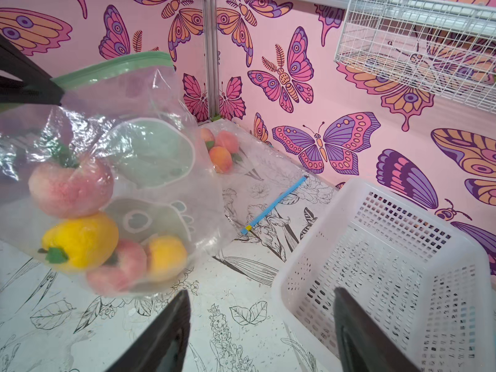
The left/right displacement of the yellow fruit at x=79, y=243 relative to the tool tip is 210 millimeters to the left.
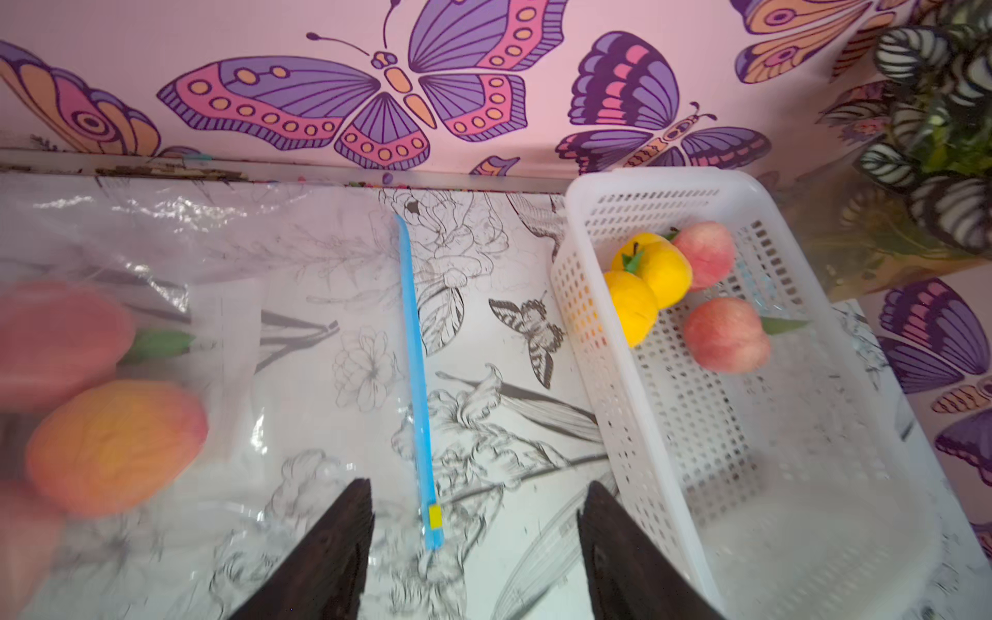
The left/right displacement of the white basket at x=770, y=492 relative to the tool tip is 309 millimeters to the right.
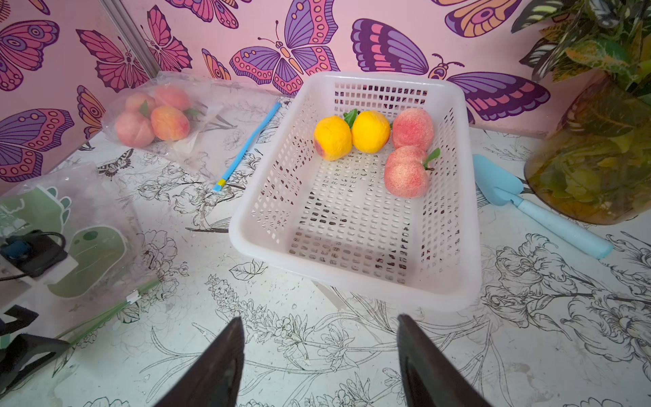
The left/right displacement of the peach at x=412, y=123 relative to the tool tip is 148 millimeters to the right.
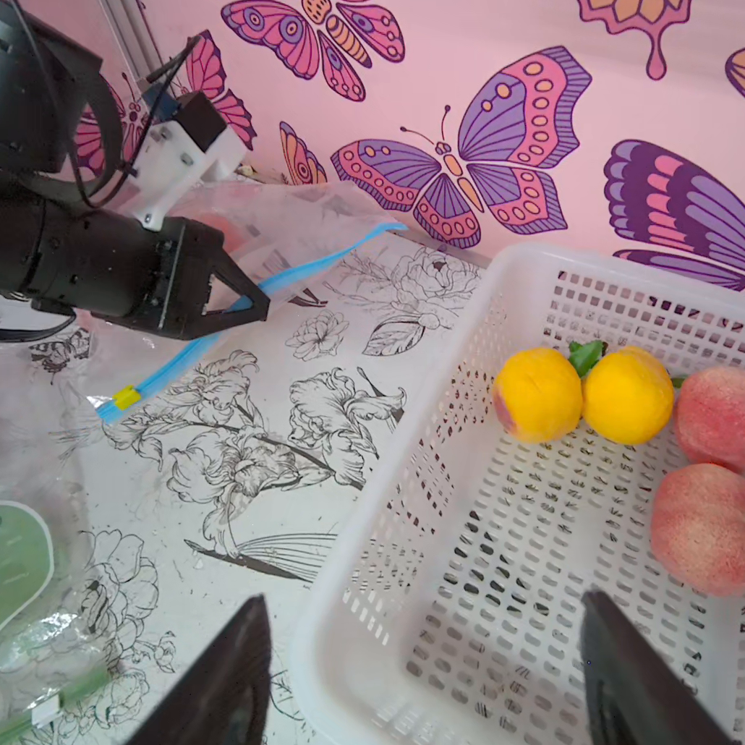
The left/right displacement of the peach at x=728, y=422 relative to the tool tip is 212 millimeters to the right.
